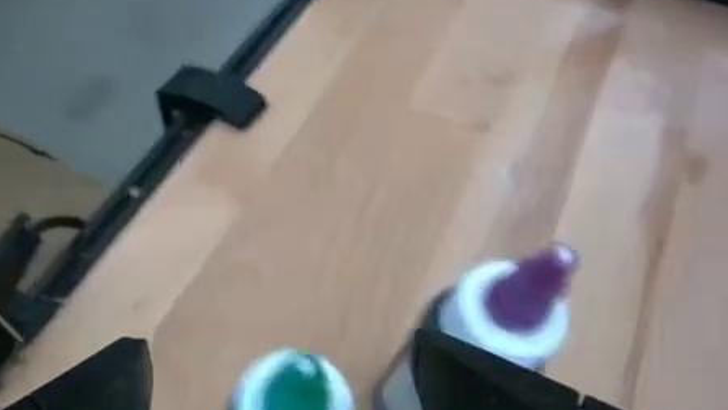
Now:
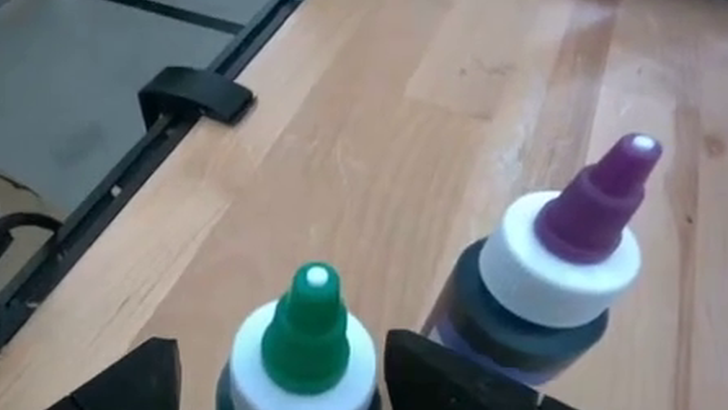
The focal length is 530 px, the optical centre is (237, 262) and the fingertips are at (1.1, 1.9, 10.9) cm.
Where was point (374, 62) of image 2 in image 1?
[382, 67]
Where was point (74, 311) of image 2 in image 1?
[96, 307]
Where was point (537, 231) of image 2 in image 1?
[485, 303]
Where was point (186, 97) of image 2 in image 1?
[200, 100]
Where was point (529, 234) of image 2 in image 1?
[479, 304]
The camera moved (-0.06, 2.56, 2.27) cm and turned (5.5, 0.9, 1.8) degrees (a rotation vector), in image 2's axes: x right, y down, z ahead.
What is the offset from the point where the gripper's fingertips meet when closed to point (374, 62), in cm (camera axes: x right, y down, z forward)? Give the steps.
In image 1: (382, 67)
Lens distortion: small
Without the rotation = (382, 67) rotated by (-5.5, -0.9, -1.8) degrees = (364, 119)
Disparity in y = 119 - 62 = 57 px
Pixels from centre = 119 - 262 = -143 px
Depth = (focal length * move down - pixels from centre * move ahead) / disparity = (530 * 2.56 - (-143) * 2.27) / 57 = (1356.8 - (-324.61)) / 57 = 1681.41 / 57 = 29.5 cm
Right of the camera = (x - centre x) * depth / focal length = (374 - 237) * 29.5 / 530 = 7.6 cm
Down from the camera = (y - centre y) * depth / focal length = (62 - 262) * 29.5 / 530 = -11.1 cm
Offset = (right, down, depth) - fingertips = (7.6, -11.1, 29.5) - (1.1, 1.9, 10.9) = (6.5, -13.0, 18.6) cm
Between the fingers? no
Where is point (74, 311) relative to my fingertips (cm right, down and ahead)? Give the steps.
In image 1: (96, 307)
Lens distortion: small
Without the rotation = (96, 307) rotated by (-5.5, -0.9, -1.8) degrees = (87, 364)
Disparity in y = 364 - 311 = 53 px
Pixels from centre = 364 - 262 = 102 px
Depth = (focal length * move down - pixels from centre * move ahead) / disparity = (530 * 2.56 - 102 * 2.27) / 53 = (1356.8 - 231.54) / 53 = 1125.26 / 53 = 21.2 cm
Right of the camera = (x - centre x) * depth / focal length = (74 - 237) * 21.2 / 530 = -6.5 cm
Down from the camera = (y - centre y) * depth / focal length = (311 - 262) * 21.2 / 530 = 2.0 cm
Offset = (right, down, depth) - fingertips = (-6.5, 2.0, 21.2) - (1.1, 1.9, 10.9) = (-7.6, 0.1, 10.3) cm
Between the fingers? no
